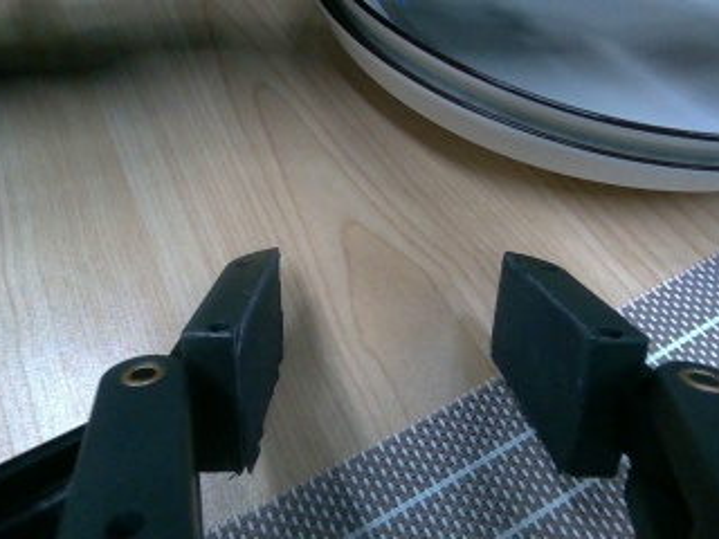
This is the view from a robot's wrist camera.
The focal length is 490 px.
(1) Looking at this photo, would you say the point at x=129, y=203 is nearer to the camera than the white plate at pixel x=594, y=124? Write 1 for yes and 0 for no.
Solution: 0
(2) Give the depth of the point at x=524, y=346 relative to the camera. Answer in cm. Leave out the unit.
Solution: 8
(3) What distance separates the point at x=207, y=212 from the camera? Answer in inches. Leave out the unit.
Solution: 5
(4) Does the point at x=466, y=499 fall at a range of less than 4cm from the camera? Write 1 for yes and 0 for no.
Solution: 0
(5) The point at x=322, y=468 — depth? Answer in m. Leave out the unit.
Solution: 0.10
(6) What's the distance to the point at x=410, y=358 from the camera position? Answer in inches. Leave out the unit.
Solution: 4
